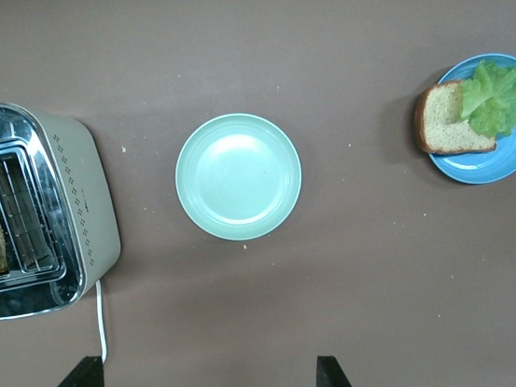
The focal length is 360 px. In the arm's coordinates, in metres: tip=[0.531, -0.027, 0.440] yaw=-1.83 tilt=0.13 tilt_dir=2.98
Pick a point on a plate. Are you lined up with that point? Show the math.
Plate: at (238, 172)
Spot straight below the gripper: (224, 207)
Gap right in the image ≈ 0.023 m
Gap up in the image ≈ 0.056 m
Image right, in the arm's axes = (cos(yaw), sin(yaw)) = (cos(-1.83), sin(-1.83)) = (-0.256, -0.967)
Image up, in the arm's axes = (-sin(yaw), cos(yaw)) = (0.967, -0.256)
Move = gap right · image right + gap up · image up = 0.023 · (-0.256, -0.967) + 0.056 · (0.967, -0.256) = (0.048, -0.037) m
Goal = tip + move = (0.531, -0.027) + (0.048, -0.037) = (0.579, -0.064) m
Length of the move = √(0.048² + (-0.037)²) = 0.061 m
Lined up (within 0.02 m)? 0.061 ≥ 0.02, so no
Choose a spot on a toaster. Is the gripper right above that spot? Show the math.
Toaster: at (33, 161)
Spot straight below the gripper: (224, 207)
Gap right in the image ≈ -0.211 m
Gap up in the image ≈ 0.084 m
Image right, in the arm's axes = (cos(yaw), sin(yaw)) = (cos(-1.83), sin(-1.83)) = (-0.256, -0.967)
Image up, in the arm's axes = (-sin(yaw), cos(yaw)) = (0.967, -0.256)
Move = gap right · image right + gap up · image up = -0.211 · (-0.256, -0.967) + 0.084 · (0.967, -0.256) = (0.135, 0.183) m
Goal = tip + move = (0.531, -0.027) + (0.135, 0.183) = (0.666, 0.156) m
Length of the move = √(0.135² + 0.183²) = 0.227 m
Lined up (within 0.02 m)? 0.227 ≥ 0.02, so no
